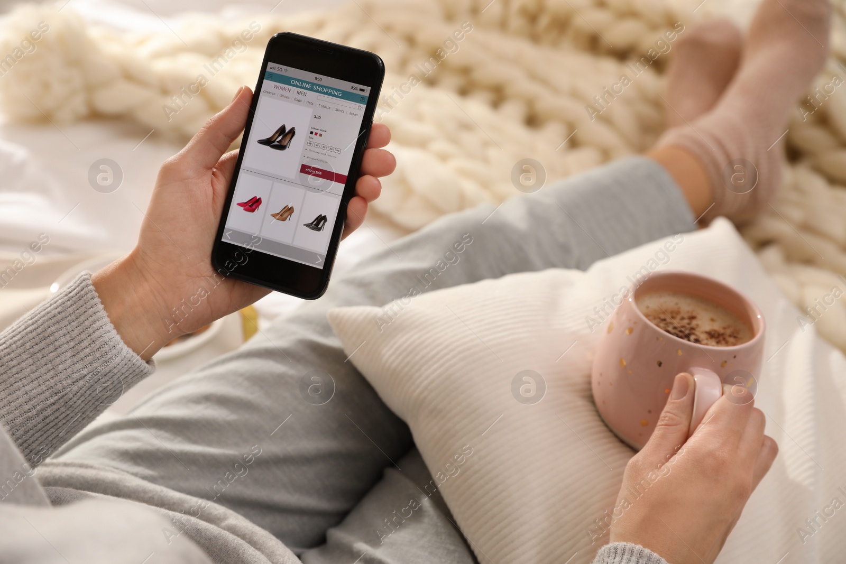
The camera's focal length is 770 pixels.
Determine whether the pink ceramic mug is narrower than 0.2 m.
yes
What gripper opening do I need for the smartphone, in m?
0.068 m
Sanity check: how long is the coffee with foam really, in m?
0.063 m
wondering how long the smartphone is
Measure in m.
0.148 m
